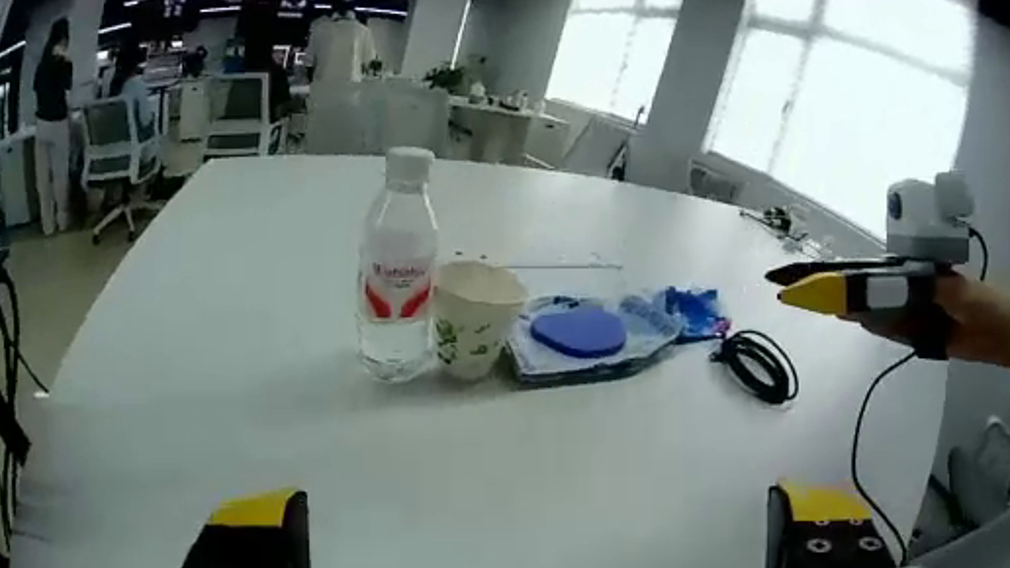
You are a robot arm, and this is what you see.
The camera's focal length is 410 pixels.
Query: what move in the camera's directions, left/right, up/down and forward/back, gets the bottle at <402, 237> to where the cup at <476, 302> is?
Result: Right by 4.2 cm; down by 4.0 cm; forward by 4.5 cm
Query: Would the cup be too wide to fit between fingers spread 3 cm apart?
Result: Yes
